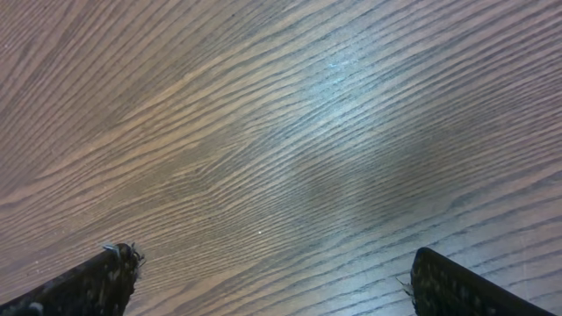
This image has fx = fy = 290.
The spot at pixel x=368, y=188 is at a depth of 0.199 meters.
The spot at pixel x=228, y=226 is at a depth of 0.239 meters.
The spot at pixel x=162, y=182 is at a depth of 0.255 meters.
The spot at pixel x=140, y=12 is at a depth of 0.240 meters.
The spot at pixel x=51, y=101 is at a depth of 0.286 meters.
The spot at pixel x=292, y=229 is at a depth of 0.221 meters.
